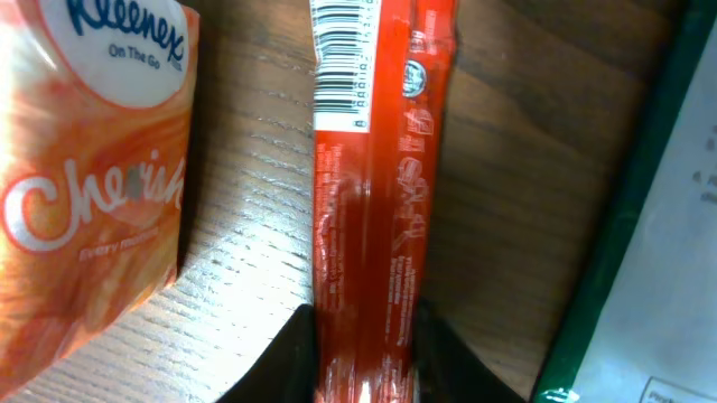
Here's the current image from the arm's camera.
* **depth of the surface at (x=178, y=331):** 4.2 inches
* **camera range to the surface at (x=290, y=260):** 3.9 inches
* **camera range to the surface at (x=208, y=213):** 3.9 inches
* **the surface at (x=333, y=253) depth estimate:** 3.4 inches
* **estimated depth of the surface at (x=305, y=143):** 3.7 inches
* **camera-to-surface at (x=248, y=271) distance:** 4.0 inches
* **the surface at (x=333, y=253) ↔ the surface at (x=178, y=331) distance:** 2.2 inches
